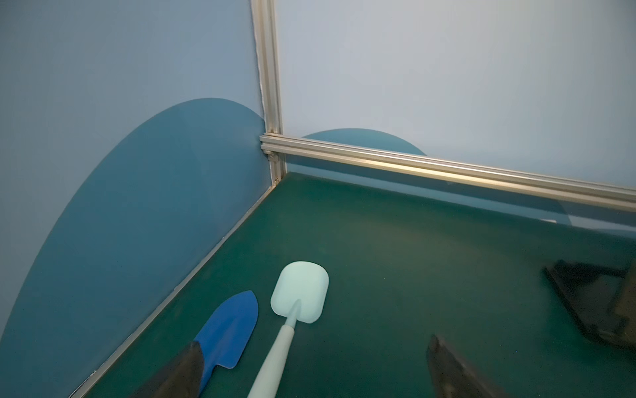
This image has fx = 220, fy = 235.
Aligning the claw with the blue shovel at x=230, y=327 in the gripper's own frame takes 10 centimeters to the left and 14 centimeters down.
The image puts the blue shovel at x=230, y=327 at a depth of 27 centimeters.
